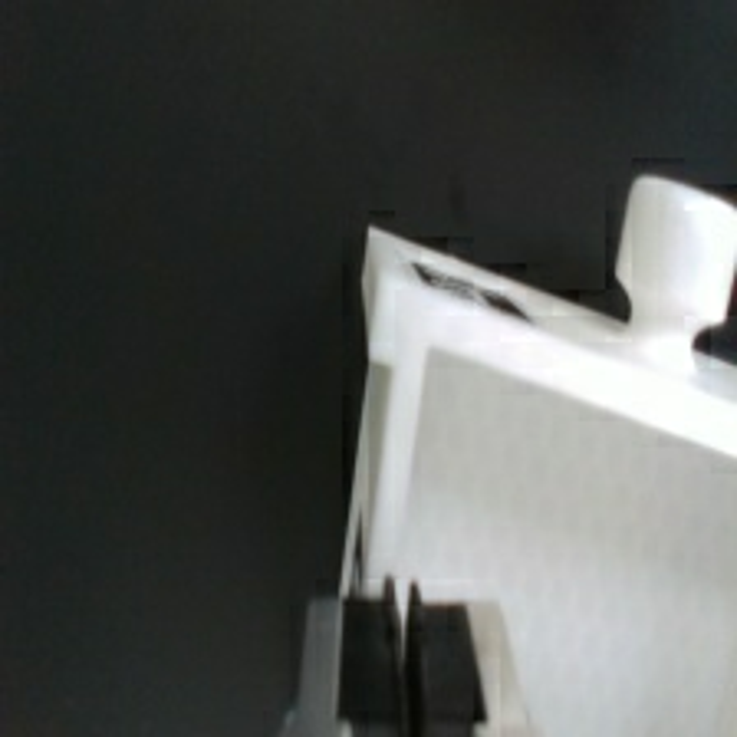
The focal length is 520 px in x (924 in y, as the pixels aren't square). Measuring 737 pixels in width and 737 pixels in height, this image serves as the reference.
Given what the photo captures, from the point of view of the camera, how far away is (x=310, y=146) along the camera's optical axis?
115mm

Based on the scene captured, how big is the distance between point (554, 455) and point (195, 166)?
0.091 metres

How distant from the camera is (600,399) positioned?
8.1cm

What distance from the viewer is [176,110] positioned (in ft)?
0.371

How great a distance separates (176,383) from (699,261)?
0.109 m

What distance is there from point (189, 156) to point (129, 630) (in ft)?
0.219

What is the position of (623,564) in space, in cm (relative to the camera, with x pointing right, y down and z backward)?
(6.2, 2.8, -12.9)

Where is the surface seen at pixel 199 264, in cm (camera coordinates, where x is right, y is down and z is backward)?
(-3.9, -1.2, -11.8)

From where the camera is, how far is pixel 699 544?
0.129m

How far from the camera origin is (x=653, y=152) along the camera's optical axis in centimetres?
11.8

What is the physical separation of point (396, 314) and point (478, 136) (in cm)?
6.1

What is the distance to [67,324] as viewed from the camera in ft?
0.387

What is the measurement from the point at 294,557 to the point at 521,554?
56mm

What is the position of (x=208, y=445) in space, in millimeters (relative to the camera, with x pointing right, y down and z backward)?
(-39, 11, -123)

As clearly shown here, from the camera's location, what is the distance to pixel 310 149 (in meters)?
0.115

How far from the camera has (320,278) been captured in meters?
0.119

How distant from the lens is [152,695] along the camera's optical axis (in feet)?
0.430
